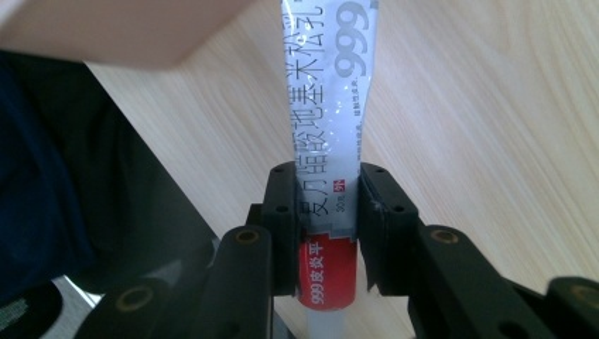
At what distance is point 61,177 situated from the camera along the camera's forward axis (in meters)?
0.281

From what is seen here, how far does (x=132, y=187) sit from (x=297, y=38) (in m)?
0.278

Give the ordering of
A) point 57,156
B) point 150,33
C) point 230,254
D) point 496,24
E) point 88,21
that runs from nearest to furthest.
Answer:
point 230,254 < point 88,21 < point 150,33 < point 496,24 < point 57,156

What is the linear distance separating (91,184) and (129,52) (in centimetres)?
18.4

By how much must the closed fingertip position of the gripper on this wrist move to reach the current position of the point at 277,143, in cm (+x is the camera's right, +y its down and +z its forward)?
(-2.4, -2.5, 10.9)

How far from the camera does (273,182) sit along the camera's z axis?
0.093 meters

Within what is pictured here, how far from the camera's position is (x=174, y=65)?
8.43 inches

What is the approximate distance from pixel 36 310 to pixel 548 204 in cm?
59.3

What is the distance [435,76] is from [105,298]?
21.3 centimetres

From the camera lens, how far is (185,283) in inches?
2.41

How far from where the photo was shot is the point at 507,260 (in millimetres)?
231

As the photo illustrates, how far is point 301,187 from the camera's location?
9.2 centimetres

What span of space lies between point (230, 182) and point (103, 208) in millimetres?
159

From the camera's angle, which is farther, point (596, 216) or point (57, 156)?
point (57, 156)

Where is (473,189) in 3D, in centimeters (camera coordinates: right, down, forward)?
(12.6, 1.5, 22.0)

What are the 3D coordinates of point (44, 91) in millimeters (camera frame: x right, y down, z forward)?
(-236, -72, 282)

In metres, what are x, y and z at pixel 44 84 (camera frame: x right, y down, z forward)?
(-0.235, -0.079, 0.281)

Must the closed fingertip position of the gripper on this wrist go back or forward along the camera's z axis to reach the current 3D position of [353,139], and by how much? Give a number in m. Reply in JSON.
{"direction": "back", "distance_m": 0.025}

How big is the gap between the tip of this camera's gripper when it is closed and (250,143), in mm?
122

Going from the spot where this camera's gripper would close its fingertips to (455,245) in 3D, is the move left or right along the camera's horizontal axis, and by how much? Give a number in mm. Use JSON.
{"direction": "right", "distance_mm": 25}

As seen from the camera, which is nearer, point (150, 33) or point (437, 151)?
point (150, 33)

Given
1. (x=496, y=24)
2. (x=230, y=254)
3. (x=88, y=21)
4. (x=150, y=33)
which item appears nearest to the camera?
(x=230, y=254)

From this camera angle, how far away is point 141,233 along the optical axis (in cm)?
32.0

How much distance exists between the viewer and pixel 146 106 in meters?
0.222

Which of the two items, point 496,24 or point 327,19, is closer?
point 327,19

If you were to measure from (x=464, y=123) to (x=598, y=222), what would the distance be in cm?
12.3

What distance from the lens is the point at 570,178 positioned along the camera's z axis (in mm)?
214
